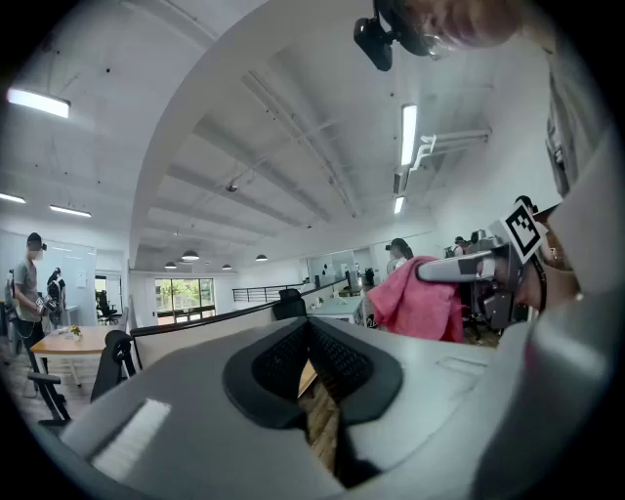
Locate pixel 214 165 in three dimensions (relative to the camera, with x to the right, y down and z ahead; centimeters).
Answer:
(-204.2, -175.7, 264.2)

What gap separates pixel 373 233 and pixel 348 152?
154.27 inches

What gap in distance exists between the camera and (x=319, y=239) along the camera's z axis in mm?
6534

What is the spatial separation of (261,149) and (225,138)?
71.8 centimetres

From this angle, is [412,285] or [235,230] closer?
[412,285]

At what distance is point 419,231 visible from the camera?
16.467 ft

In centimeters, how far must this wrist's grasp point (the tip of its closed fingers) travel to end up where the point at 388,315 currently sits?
12.4

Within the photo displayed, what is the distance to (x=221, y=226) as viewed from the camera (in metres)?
5.382

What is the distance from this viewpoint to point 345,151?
2637 millimetres

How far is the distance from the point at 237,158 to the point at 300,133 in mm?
1262

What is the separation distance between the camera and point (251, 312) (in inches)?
53.35

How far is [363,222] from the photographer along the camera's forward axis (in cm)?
599.7

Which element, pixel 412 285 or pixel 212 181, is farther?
pixel 212 181

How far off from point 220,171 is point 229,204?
154.0 cm

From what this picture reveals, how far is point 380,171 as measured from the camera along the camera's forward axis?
10.689 ft

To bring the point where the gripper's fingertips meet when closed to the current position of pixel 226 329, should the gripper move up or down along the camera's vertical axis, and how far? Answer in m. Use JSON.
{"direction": "down", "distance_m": 0.657}

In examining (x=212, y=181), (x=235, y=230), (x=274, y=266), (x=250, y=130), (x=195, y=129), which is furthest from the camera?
(x=274, y=266)

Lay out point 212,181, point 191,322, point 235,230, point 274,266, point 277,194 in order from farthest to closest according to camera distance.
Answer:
1. point 274,266
2. point 235,230
3. point 277,194
4. point 212,181
5. point 191,322

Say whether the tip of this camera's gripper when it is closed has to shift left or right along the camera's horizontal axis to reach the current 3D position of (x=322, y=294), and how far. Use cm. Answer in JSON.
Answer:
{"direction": "right", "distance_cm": 27.2}

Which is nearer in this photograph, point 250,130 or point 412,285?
point 412,285

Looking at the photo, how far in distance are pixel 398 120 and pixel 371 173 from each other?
1588mm

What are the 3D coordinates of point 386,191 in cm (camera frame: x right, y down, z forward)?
(249.5, -175.5, 425.9)

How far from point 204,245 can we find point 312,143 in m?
6.990

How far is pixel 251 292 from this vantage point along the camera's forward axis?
692.8cm

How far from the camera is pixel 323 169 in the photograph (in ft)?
9.514

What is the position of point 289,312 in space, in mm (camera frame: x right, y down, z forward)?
(-230, 795, 1683)

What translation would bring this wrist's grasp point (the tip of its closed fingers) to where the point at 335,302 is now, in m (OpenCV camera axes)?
(0.469, 0.943, 2.391)
